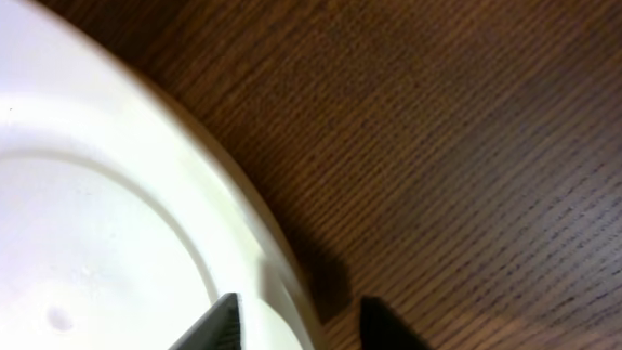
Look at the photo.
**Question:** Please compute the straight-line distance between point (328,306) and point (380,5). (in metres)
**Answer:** 0.087 m

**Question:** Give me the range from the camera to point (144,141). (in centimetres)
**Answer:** 10.0 cm

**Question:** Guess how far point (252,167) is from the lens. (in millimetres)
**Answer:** 103 mm

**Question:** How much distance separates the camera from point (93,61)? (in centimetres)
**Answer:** 9.8 cm

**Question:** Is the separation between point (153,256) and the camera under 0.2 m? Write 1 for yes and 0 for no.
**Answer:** 1

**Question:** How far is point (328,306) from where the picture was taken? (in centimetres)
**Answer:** 10.8 cm

